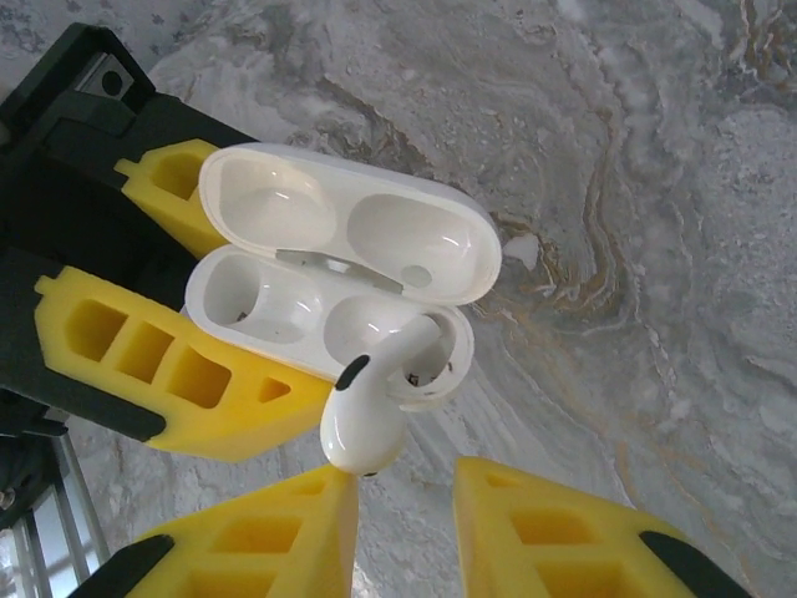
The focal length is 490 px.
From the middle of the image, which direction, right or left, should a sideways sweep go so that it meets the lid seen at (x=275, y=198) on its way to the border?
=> left
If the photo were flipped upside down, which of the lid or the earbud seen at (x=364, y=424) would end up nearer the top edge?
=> the earbud
